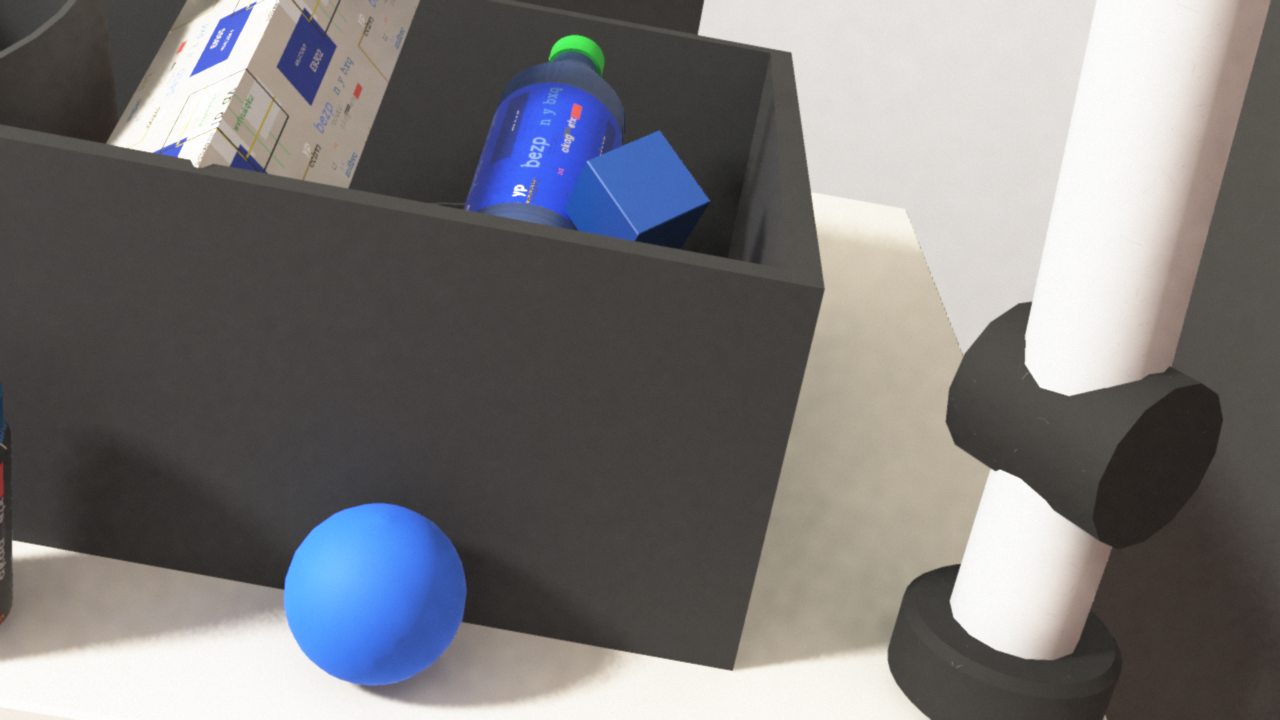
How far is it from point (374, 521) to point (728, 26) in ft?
9.894

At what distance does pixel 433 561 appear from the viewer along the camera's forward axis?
0.522m

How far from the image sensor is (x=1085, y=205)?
1.638 ft

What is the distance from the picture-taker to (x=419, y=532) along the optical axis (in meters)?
0.527

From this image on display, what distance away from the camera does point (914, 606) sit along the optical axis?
1.950 feet

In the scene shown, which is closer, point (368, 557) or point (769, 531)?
point (368, 557)

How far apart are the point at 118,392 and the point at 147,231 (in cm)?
6.9

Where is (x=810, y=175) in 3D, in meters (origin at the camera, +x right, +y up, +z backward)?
(0.397, 0.430, -3.379)

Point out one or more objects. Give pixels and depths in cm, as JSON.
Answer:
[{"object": "ball", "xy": [375, 594], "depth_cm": 50.8}]

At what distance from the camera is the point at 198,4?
2.113 feet

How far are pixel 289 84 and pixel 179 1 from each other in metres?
0.349

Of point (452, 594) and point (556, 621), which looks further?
point (556, 621)

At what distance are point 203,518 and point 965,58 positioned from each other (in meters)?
2.753

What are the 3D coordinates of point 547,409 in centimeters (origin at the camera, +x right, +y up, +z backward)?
(-3.5, -1.9, -54.8)

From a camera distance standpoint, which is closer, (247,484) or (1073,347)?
(1073,347)

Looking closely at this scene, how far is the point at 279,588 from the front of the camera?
1.933 feet

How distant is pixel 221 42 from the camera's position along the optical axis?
1.955 ft

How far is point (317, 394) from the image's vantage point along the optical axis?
55.2 centimetres
